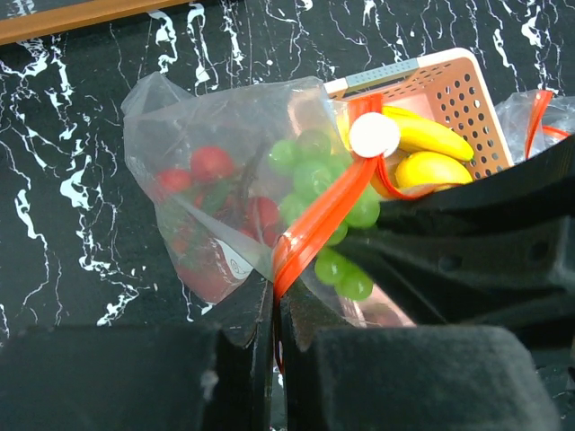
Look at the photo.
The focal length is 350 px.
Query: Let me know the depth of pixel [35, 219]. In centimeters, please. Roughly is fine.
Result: 36 centimeters from the camera.
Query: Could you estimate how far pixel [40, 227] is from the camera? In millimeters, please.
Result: Depth: 363 millimeters.
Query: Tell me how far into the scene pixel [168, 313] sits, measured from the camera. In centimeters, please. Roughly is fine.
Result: Roughly 38 centimeters from the viewpoint.
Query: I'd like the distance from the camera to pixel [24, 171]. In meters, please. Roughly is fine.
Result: Depth: 0.36 meters.
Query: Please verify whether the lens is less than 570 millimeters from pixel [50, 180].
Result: Yes
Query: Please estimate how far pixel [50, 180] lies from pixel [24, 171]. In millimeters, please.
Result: My estimate is 27 millimeters.
